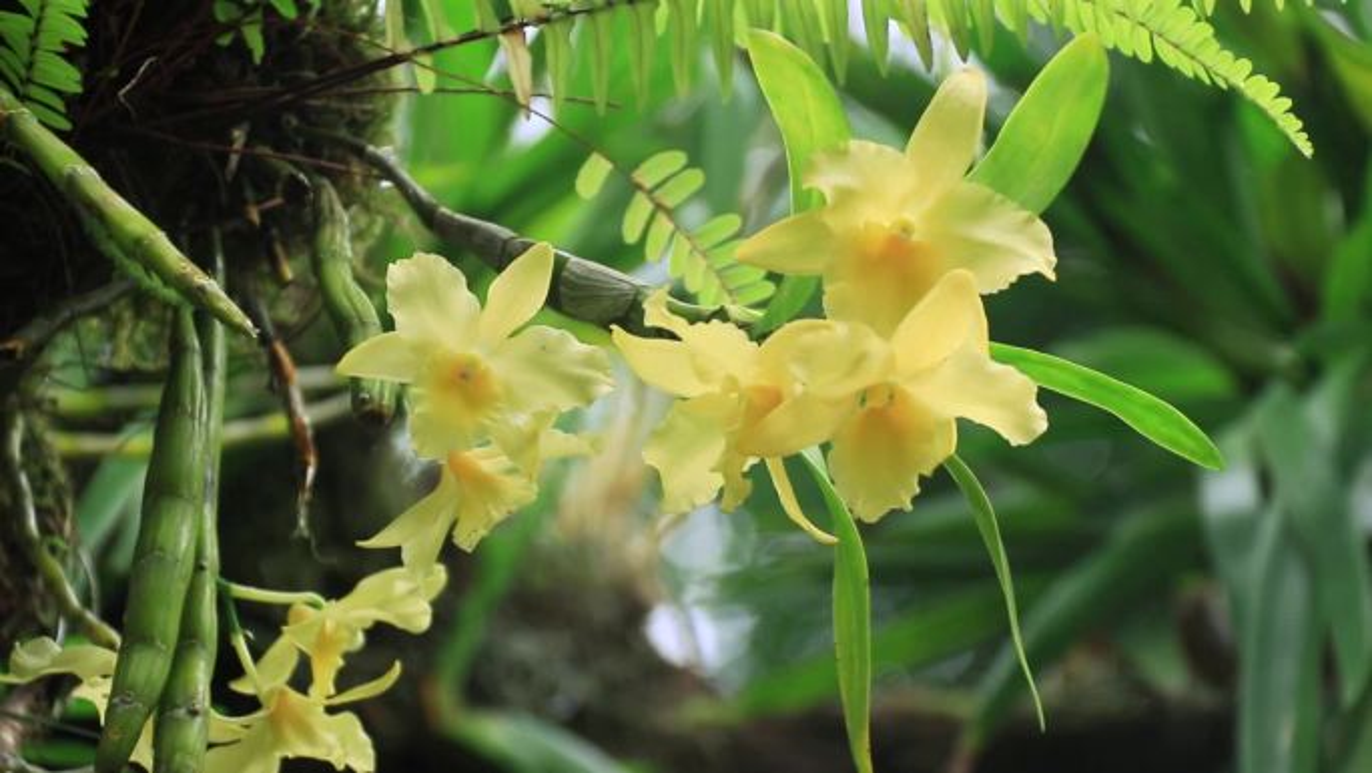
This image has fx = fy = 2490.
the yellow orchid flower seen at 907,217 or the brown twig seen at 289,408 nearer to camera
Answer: yellow orchid flower
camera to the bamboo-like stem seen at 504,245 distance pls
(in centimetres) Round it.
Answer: 62
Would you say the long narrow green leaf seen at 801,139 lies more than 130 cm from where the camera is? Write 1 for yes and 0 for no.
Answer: 0
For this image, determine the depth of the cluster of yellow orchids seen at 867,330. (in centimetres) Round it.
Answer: 55
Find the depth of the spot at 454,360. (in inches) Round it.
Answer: 23
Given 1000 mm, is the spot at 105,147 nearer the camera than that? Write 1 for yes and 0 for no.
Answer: 1
